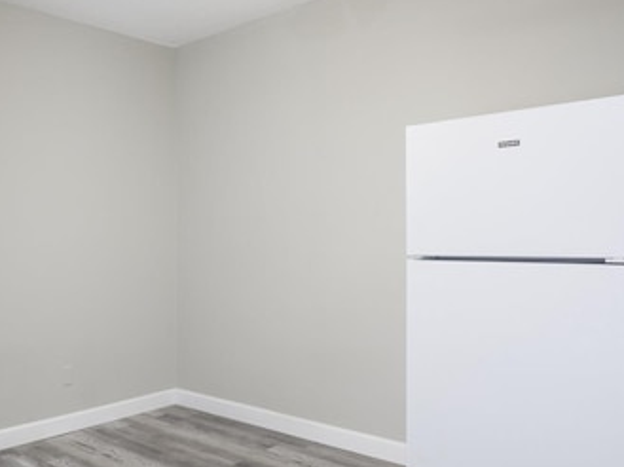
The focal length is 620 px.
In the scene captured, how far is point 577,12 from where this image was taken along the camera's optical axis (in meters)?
2.75

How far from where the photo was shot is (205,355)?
3960mm

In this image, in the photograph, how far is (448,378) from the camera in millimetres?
2160

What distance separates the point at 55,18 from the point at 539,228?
2.84 m

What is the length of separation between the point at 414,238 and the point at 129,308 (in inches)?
87.7

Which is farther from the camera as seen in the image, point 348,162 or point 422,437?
point 348,162

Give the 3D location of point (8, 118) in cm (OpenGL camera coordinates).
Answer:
(-164, 62, -317)

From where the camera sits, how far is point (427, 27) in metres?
3.11

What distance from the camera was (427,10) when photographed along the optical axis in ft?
10.2

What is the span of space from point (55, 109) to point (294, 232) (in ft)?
5.07

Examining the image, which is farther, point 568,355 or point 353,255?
point 353,255

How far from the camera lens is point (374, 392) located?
322cm

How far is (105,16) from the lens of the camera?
3.46 m

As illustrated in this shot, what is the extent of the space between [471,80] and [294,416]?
77.6 inches

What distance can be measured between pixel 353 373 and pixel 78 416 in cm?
161

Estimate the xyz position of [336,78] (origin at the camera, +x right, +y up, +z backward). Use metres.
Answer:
(0.11, 0.82, -3.40)

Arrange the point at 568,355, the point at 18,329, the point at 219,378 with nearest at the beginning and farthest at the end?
the point at 568,355
the point at 18,329
the point at 219,378

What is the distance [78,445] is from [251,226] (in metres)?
1.58

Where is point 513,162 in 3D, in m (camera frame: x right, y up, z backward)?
(0.60, 0.22, -2.05)

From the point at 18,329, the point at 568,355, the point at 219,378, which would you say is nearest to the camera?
the point at 568,355

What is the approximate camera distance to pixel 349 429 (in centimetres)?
330

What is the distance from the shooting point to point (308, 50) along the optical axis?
3.50 metres
